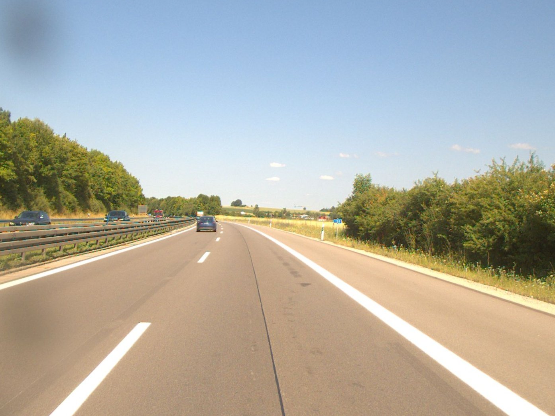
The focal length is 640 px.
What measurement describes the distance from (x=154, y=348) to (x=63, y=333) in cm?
146

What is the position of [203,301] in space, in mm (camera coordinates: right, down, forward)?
(-1301, 1575, 11314)

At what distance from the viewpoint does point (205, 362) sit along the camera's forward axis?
6.67 metres

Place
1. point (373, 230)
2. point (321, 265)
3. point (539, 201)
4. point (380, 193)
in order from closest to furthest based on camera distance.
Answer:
point (539, 201) → point (321, 265) → point (373, 230) → point (380, 193)

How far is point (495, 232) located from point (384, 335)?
1294 centimetres

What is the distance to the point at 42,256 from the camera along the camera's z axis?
65.9ft

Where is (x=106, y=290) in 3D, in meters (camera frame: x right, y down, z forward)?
(-3.46, 1.58, 12.90)

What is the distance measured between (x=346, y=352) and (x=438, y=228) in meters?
21.4

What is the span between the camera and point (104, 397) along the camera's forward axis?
540 cm

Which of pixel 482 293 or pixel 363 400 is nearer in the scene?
pixel 363 400

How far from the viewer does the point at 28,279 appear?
48.3 ft

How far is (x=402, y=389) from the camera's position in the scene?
5711 millimetres

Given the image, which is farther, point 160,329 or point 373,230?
point 373,230

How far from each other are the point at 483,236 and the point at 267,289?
922cm

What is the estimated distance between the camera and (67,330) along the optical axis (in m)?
8.49

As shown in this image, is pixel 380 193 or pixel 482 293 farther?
pixel 380 193

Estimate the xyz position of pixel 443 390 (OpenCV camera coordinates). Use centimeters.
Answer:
(148, 155, 577)

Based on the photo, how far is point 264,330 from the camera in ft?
27.9

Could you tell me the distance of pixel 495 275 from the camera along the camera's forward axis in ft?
55.4

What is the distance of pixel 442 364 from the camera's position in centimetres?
685

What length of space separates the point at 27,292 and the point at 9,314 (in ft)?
9.52

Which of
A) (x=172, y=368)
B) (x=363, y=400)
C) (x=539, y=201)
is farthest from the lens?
(x=539, y=201)

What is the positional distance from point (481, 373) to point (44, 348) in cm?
474
